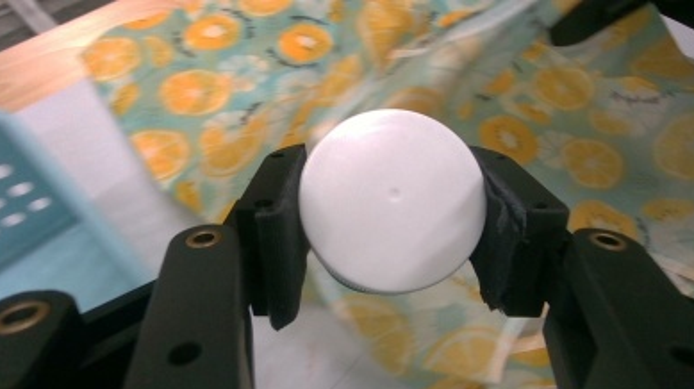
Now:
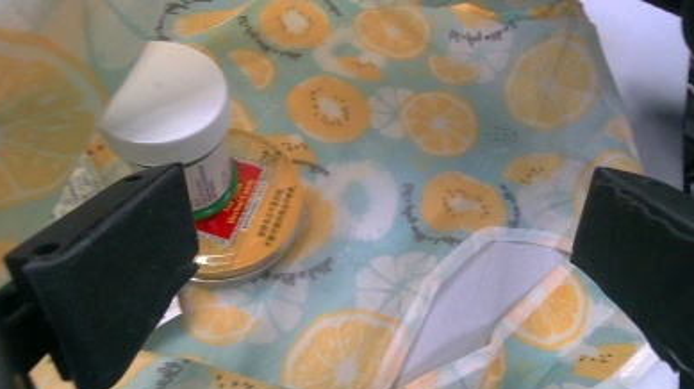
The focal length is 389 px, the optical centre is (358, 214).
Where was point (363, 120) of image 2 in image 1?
[531, 151]
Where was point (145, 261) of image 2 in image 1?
on the gripper
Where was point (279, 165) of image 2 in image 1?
hidden
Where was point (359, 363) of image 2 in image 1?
hidden
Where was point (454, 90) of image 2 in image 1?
[607, 139]
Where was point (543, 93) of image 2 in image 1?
[688, 152]
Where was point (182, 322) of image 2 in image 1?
hidden
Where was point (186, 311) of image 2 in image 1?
hidden
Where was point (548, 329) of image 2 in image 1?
hidden
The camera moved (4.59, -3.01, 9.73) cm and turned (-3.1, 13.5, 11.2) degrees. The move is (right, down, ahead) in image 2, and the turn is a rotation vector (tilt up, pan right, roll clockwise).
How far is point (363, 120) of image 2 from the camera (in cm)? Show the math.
Same point in image 1: (531, 151)
Lens distortion: small
Without the rotation = (531, 151) rotated by (3.1, -13.5, -11.2) degrees = (416, 112)
Disparity in x = 416 - 363 = 53 px
Pixels from centre = 416 - 358 = 58 px
Depth = (focal length · move right - pixels from centre · move ahead) / disparity = (389 · 4.59 - 58 · 9.73) / 53 = (1785.51 - 564.34) / 53 = 1221.17 / 53 = 23.0 cm
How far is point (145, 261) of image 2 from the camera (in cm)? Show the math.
Same point in image 1: it moves with the camera, so can't triangulate
Depth by eye ≈ 6.9 cm
